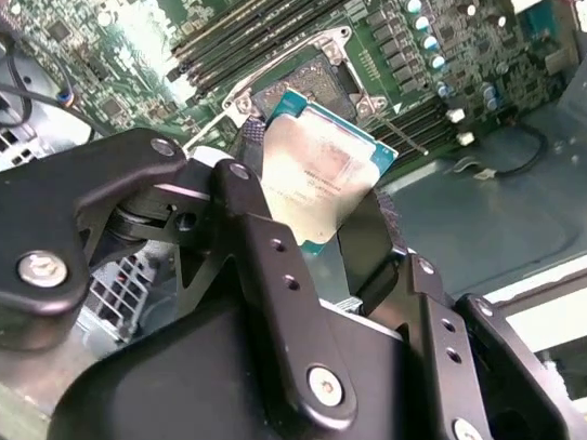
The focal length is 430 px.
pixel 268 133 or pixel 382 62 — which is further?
pixel 382 62

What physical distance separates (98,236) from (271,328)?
4.6 centimetres

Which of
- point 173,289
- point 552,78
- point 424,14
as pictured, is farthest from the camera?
point 173,289

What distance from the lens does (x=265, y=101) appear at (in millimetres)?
302

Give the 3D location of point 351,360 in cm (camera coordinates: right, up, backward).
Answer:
(1.1, -2.6, -8.0)

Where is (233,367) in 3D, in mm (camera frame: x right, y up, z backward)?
(-9, -23, -66)

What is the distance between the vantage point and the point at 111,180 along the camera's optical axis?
0.276 ft

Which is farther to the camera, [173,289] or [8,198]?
[173,289]

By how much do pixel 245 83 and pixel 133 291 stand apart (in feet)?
0.664

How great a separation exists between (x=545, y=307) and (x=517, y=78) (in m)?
0.169

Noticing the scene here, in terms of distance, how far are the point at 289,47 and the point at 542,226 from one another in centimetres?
18.8

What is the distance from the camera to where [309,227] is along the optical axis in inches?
6.24

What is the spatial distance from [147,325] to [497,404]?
0.339m

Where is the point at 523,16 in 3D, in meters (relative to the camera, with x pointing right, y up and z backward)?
(0.147, 0.130, -0.274)

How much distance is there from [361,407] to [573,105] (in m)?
0.251

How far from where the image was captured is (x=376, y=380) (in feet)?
0.260

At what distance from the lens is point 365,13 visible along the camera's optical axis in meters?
0.275

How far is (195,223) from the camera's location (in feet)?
0.346

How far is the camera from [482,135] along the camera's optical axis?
32.2 cm

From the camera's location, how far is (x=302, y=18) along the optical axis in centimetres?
27.5

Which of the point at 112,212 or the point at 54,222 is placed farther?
the point at 112,212

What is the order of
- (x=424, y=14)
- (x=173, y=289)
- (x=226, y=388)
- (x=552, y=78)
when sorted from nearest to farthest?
(x=226, y=388) < (x=424, y=14) < (x=552, y=78) < (x=173, y=289)

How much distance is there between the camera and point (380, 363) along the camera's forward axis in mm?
84
